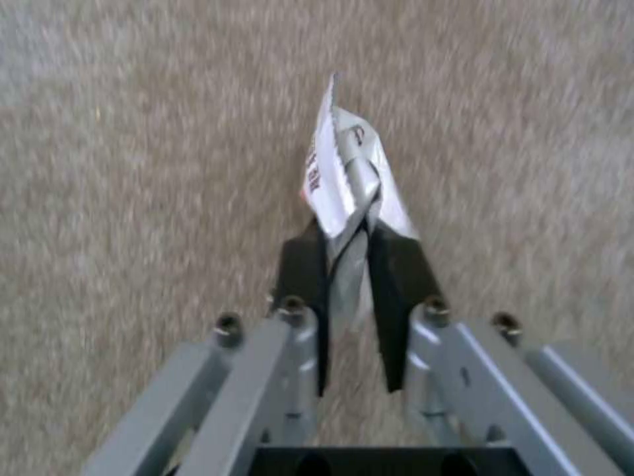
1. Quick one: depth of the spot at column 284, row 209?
14.5 cm
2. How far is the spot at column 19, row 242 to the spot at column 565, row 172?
23.8 cm
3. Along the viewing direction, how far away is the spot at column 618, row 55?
15.4 cm
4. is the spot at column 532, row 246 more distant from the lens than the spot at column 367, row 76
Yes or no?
No
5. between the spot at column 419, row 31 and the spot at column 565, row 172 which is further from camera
The spot at column 419, row 31
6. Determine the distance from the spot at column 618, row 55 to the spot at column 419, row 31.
9.4 cm
